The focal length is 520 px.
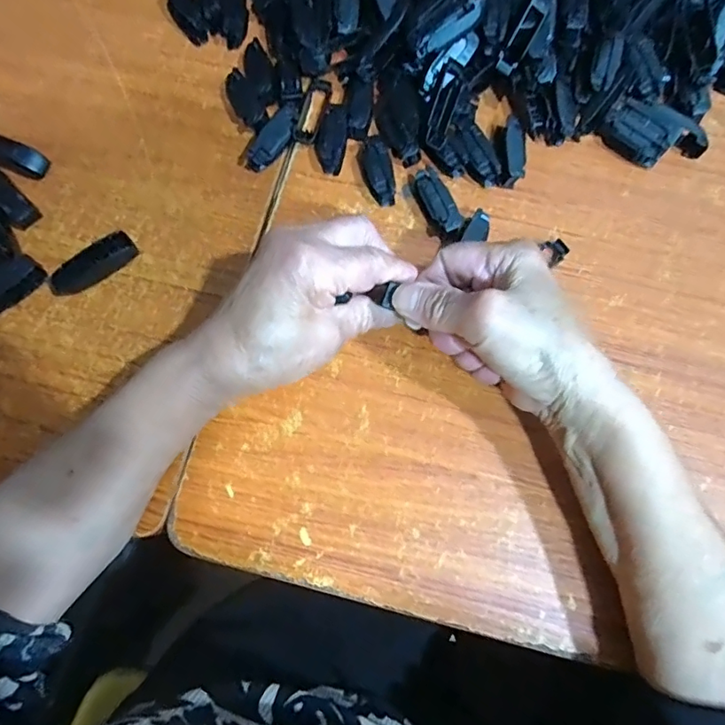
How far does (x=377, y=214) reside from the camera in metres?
0.362

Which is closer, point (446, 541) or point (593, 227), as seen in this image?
point (446, 541)

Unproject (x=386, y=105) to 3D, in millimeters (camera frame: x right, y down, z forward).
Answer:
(17, -184, 372)

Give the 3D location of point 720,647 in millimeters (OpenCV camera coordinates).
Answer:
(161, 128, 234)

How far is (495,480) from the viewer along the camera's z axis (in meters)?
0.315

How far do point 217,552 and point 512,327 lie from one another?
0.207 metres

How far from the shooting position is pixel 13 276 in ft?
1.092

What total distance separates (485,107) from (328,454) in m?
0.278

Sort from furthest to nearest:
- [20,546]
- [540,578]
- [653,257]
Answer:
1. [653,257]
2. [540,578]
3. [20,546]

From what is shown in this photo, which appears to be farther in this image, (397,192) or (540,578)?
(397,192)

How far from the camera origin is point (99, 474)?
0.878 feet

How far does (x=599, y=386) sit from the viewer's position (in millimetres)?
250

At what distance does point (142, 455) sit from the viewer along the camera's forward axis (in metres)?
0.273

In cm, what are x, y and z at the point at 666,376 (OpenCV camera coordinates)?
(19.5, 0.9, 33.5)

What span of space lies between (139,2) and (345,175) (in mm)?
232

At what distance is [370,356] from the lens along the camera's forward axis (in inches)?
13.16

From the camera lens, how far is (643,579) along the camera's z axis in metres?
0.255

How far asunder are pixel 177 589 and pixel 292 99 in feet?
1.757

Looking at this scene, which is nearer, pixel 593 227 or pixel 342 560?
pixel 342 560

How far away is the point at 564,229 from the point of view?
1.188ft

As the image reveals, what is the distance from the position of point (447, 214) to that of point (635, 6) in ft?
0.673

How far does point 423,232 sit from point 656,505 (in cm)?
21.6

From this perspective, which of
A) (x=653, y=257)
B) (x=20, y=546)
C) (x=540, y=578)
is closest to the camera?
(x=20, y=546)
